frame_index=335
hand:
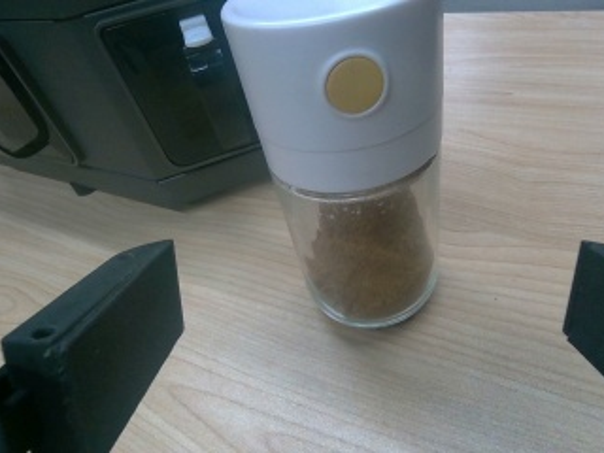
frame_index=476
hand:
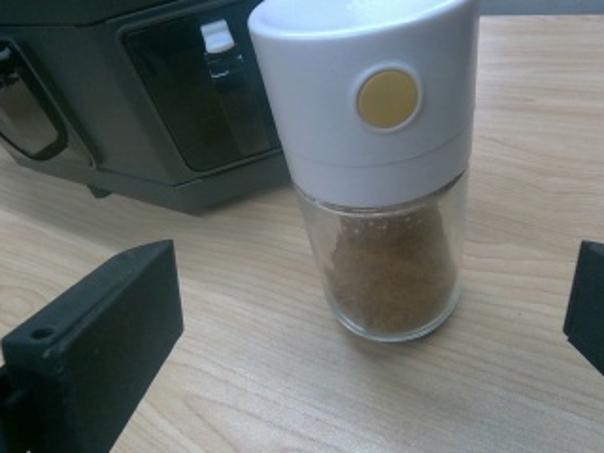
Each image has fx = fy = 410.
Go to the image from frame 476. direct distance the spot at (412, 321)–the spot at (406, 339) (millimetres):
10
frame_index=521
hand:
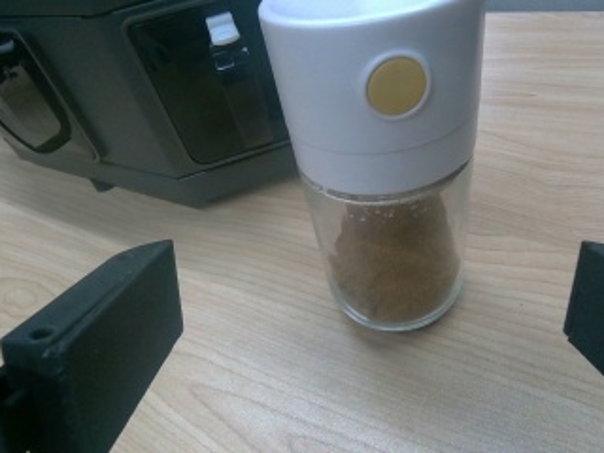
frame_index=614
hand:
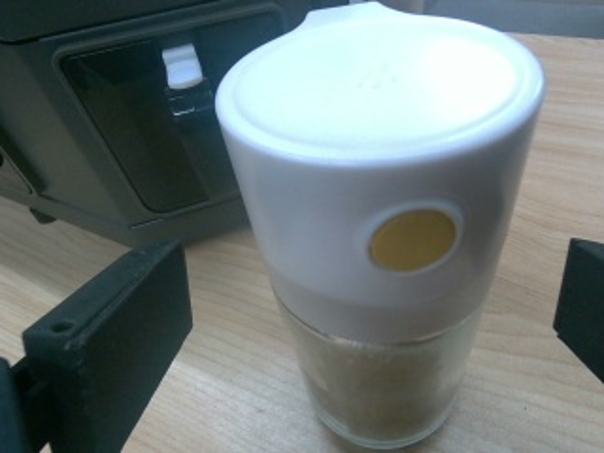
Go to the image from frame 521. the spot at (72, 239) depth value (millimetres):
269
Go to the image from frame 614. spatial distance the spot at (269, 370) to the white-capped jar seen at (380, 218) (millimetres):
130
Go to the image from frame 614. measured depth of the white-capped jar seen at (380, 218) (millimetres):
61
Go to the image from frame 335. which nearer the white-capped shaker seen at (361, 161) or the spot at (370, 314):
white-capped shaker seen at (361, 161)
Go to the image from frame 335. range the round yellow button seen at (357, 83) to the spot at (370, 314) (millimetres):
94
